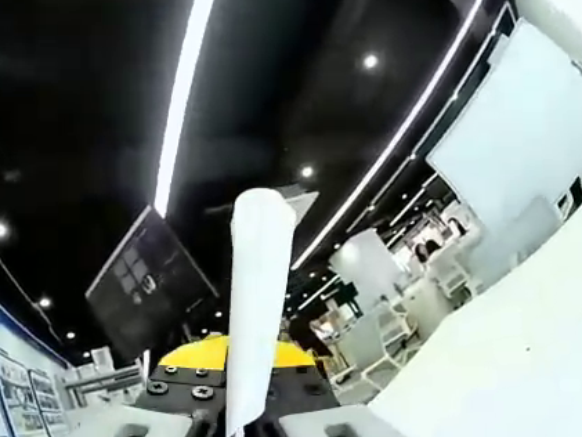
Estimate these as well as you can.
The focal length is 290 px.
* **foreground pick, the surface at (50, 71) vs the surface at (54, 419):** The surface at (50, 71).
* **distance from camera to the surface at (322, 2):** 2.08 metres.
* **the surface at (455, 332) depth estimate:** 0.81 metres.
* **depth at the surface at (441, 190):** 2.85 metres.
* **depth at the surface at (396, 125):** 4.17 metres.
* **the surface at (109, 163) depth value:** 2.21 metres.
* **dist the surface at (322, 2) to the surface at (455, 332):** 2.63 metres.
